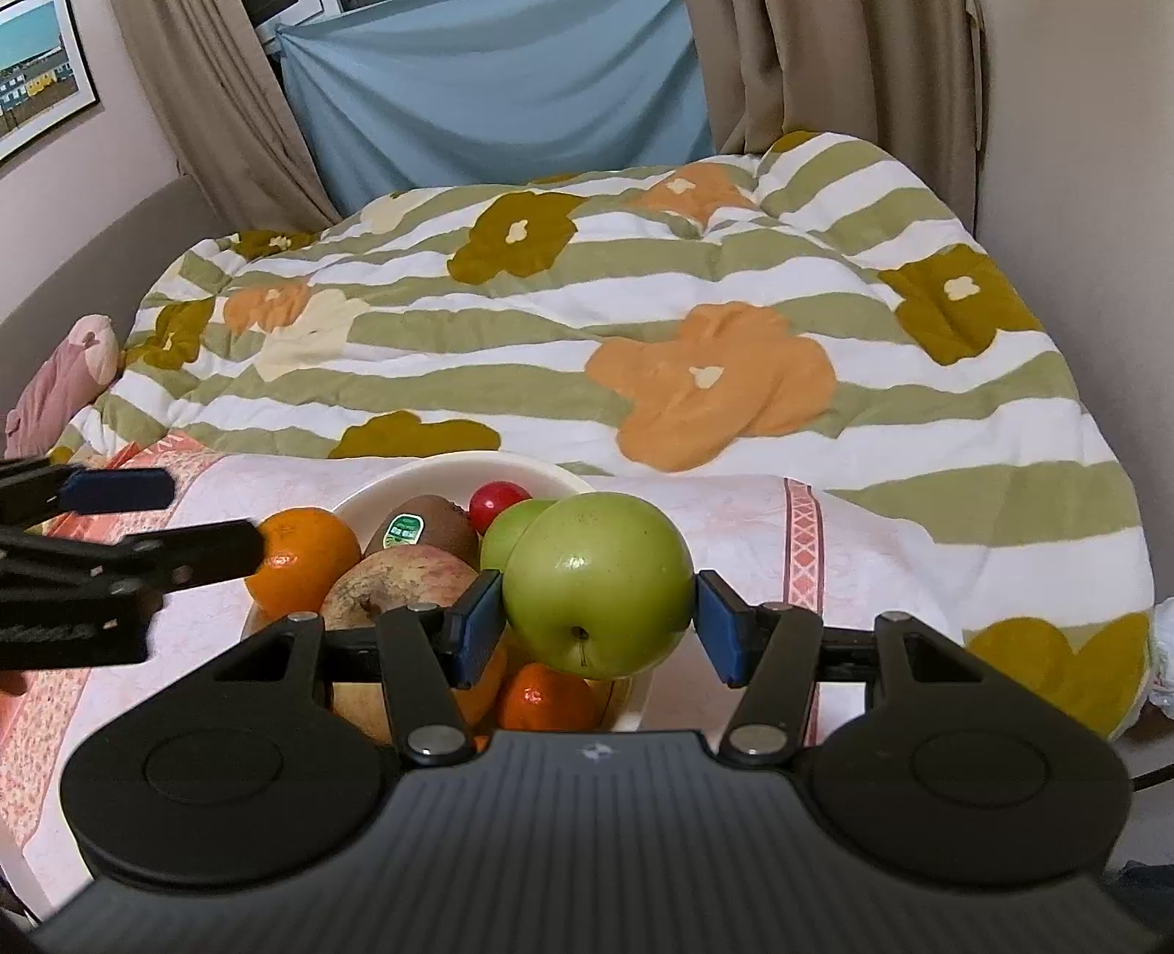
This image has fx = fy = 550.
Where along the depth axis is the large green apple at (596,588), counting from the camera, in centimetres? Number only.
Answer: 12.1
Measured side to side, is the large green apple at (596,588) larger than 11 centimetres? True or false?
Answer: false
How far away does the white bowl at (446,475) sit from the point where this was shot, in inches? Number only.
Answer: 10.7
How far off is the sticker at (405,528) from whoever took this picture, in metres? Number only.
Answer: 0.232
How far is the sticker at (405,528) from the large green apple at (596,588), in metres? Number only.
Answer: 0.140
